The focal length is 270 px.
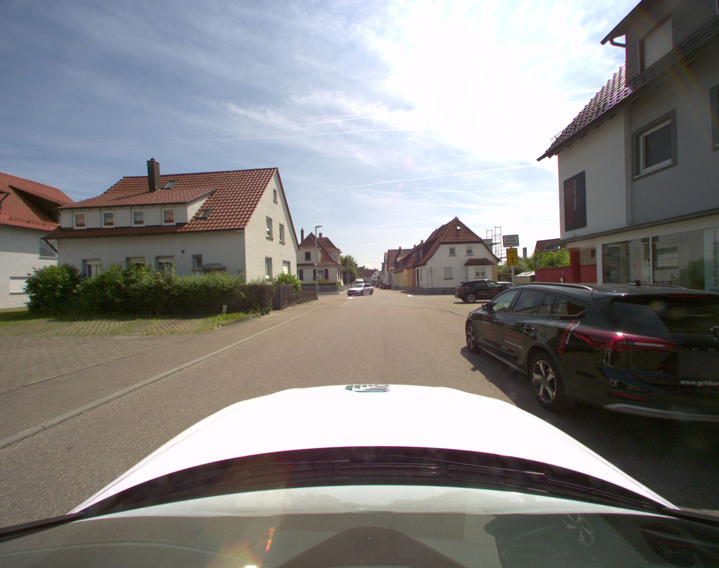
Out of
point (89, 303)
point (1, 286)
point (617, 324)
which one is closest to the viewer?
point (617, 324)

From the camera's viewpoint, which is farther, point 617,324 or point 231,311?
point 231,311

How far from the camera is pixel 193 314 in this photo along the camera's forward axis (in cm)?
1265

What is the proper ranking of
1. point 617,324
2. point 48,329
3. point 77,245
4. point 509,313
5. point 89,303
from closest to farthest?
point 617,324 → point 509,313 → point 48,329 → point 89,303 → point 77,245

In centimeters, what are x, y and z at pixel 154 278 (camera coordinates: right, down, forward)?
(-919, -24, 1235)

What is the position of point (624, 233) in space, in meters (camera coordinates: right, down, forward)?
(8.33, -1.57, 8.40)

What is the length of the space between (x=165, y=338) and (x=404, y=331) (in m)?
6.95

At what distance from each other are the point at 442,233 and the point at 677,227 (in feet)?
99.0

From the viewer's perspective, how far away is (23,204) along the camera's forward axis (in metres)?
22.9

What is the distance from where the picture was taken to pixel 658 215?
24.6 feet

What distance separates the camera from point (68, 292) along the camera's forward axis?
1337 cm

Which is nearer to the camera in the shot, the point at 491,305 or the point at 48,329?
the point at 491,305

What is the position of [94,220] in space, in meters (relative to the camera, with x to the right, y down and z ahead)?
(-15.11, -3.59, 15.74)

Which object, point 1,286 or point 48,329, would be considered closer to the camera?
point 48,329

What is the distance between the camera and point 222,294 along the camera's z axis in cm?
1240

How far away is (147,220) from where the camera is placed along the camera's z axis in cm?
1545

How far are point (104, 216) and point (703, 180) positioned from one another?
24809 millimetres

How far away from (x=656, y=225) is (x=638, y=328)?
7874 millimetres

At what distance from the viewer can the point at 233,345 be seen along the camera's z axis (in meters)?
6.88

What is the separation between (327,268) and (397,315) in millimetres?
31037

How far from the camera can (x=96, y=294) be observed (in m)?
12.5

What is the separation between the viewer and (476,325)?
5.50m

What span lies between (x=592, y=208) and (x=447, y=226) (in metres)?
27.5
